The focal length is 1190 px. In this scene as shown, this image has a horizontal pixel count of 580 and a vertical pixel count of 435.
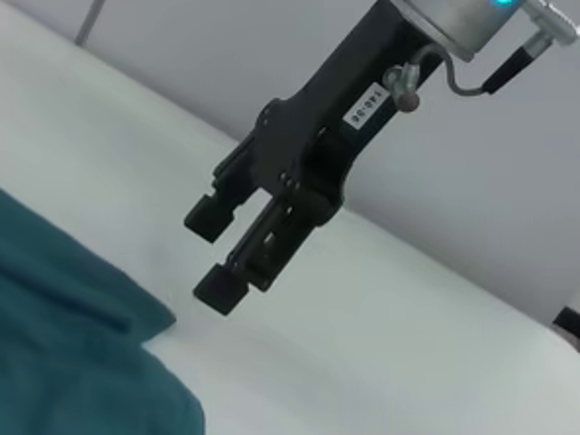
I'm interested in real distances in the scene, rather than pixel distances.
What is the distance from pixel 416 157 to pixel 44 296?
1.139 ft

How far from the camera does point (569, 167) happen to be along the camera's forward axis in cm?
78.3

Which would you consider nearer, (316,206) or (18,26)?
(316,206)

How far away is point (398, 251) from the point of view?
0.80m

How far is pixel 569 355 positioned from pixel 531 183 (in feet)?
0.38

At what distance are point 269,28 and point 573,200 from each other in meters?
0.23

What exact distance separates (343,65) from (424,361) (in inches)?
9.68

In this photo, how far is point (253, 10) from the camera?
0.78 metres

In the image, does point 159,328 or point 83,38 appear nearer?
point 159,328

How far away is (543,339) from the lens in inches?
31.49

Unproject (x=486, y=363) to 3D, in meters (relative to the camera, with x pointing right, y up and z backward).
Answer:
(0.116, -0.087, -0.719)

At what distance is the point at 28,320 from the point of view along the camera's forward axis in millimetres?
496

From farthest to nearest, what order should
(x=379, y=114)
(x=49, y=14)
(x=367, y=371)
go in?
(x=49, y=14)
(x=367, y=371)
(x=379, y=114)

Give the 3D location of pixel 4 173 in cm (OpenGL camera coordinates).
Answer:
(-14.6, 2.3, -60.1)

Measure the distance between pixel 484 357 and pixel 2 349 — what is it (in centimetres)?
34.3

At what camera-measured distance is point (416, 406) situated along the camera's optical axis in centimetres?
62.8

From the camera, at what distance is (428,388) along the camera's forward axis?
0.65 meters

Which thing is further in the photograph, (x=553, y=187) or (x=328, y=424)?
(x=553, y=187)

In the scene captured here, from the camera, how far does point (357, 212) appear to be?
2.696 feet

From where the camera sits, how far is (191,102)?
811mm

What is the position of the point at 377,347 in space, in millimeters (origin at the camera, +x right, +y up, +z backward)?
(48, -72, -661)

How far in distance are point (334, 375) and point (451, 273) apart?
0.735 ft

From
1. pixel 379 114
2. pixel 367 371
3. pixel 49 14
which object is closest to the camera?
pixel 379 114
